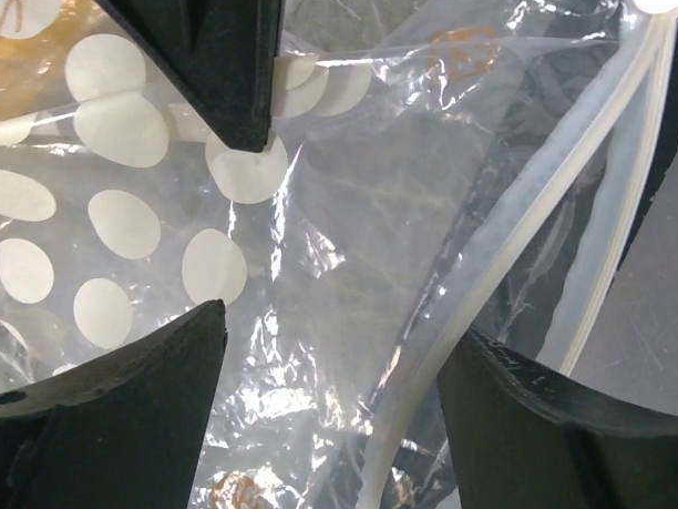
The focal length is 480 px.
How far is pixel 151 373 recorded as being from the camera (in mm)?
93

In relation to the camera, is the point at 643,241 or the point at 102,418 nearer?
the point at 102,418

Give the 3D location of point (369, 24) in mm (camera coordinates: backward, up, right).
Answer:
(-333, 160, 21)

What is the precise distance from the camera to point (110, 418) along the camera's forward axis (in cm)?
7.8

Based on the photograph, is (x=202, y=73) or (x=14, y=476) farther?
(x=202, y=73)

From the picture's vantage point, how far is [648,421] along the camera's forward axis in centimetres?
6.5

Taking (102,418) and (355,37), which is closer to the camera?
(102,418)

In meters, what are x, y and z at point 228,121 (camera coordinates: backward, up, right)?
(-0.150, 0.042, -0.035)

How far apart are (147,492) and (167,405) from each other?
0.017 meters

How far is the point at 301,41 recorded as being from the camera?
336mm

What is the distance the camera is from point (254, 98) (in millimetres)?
146

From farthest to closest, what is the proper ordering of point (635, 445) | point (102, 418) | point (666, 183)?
point (666, 183)
point (102, 418)
point (635, 445)

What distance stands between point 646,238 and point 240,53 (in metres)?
0.311

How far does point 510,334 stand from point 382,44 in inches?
8.71

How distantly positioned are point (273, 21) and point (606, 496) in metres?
0.130

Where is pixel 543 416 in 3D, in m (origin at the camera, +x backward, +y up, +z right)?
(-0.066, -0.023, 0.029)

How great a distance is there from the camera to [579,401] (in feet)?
0.249

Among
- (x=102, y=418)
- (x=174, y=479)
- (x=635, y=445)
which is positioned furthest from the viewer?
(x=174, y=479)

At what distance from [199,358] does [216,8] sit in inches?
3.71

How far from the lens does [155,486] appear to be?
0.314 feet

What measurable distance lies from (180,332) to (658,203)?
1.111ft

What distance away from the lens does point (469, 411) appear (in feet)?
0.338

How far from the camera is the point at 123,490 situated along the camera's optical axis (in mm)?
83
